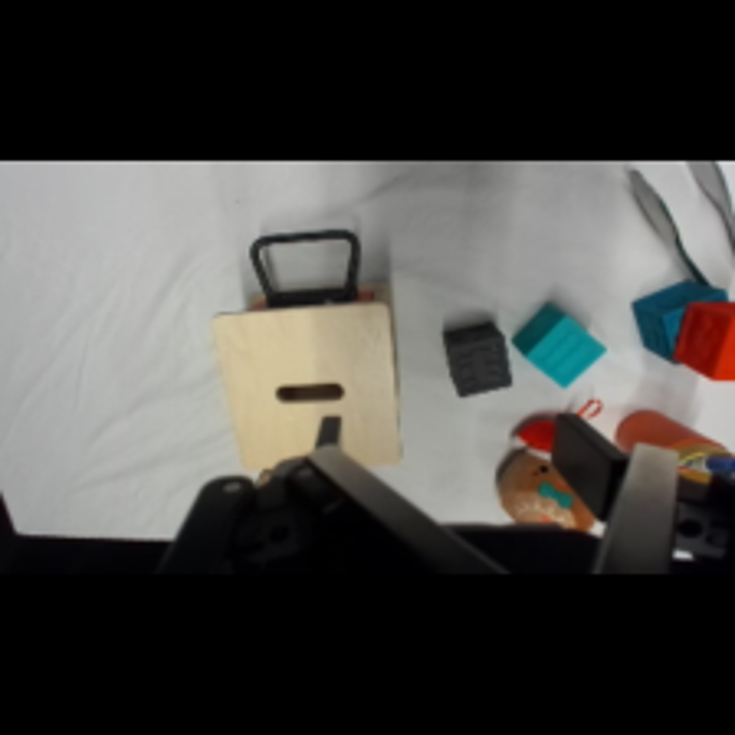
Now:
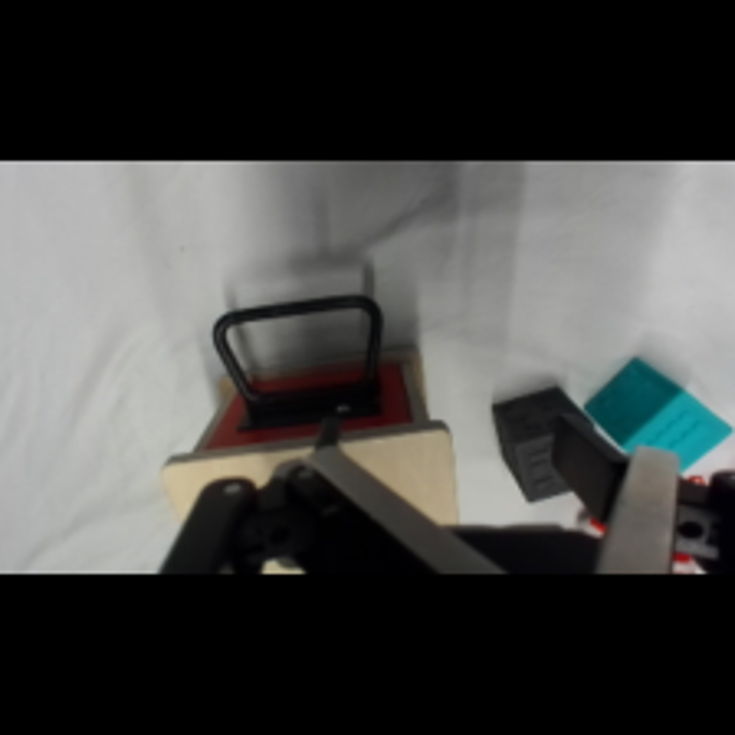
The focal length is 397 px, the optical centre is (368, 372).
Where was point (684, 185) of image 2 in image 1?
[573, 176]
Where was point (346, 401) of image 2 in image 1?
[331, 298]
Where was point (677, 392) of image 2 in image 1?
[563, 317]
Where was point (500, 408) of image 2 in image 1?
[448, 334]
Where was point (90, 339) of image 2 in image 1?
[169, 259]
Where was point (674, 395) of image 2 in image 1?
[560, 318]
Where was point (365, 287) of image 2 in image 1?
[354, 234]
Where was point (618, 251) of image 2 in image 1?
[530, 220]
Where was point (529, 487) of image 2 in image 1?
[461, 384]
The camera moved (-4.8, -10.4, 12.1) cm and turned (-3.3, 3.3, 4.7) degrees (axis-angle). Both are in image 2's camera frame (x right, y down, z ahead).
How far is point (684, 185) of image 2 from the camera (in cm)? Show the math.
In image 1: (573, 176)
Lens distortion: small
Corrected for the turn = (573, 176) rotated by (3.3, -3.3, -4.7) degrees = (533, 137)
Shift in x = 533 − 684 = -151 px
Pixels from centre = 533 − 368 = 165 px
Depth = (focal length × move right − pixels from centre × move ahead) ÷ shift = (397 × (-4.8) − 165 × 12.1) ÷ (-151) = (-1905.6 − 1996.5) ÷ (-151) = -3902.1 ÷ (-151) = 25.8 cm
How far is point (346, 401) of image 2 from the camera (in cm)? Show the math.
In image 1: (331, 298)
Lens distortion: small
Corrected for the turn = (331, 298) rotated by (3.3, -3.3, -4.7) degrees = (300, 278)
Shift in y = 278 − 401 = -123 px
Pixels from centre = 278 − 372 = -94 px
Depth = (focal length × move down − pixels from centre × move ahead) ÷ shift = (397 × (-10.4) − (-94) × 12.1) ÷ (-123) = (-4128.8 − (-1137.4)) ÷ (-123) = -2991.4 ÷ (-123) = 24.3 cm
